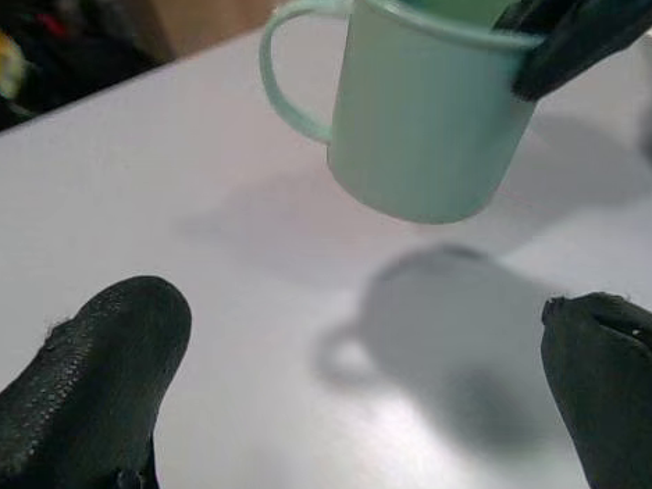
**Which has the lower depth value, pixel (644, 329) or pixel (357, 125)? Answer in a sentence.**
Comparing pixel (644, 329) and pixel (357, 125), the smaller distance from the camera belongs to pixel (644, 329).

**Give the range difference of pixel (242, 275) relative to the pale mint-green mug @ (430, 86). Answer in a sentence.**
Relative to the camera, pixel (242, 275) is deeper than the pale mint-green mug @ (430, 86) by 0.131 m.

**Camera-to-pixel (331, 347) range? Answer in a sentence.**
In camera coordinates, pixel (331, 347) has a depth of 0.280 m.

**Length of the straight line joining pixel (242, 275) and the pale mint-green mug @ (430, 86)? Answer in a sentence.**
The distance of pixel (242, 275) from the pale mint-green mug @ (430, 86) is about 0.171 m.

